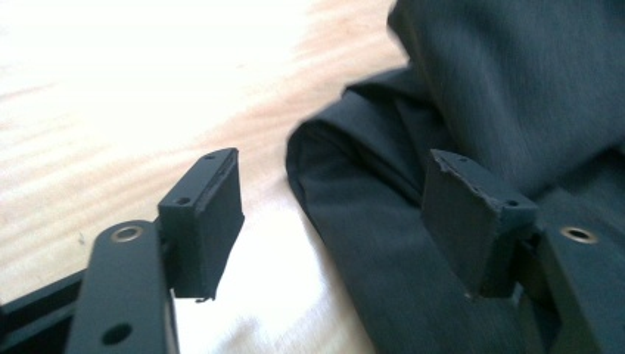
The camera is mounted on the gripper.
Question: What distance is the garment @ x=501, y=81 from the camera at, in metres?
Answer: 0.162m.

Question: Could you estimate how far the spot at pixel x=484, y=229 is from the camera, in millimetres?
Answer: 76mm.

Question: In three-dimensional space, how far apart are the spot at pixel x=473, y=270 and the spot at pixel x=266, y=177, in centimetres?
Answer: 13.0cm.

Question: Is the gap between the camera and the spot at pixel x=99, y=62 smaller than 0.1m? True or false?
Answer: False.

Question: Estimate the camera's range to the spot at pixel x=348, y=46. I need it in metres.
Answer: 0.292m.

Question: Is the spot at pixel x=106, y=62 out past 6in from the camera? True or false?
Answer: True.

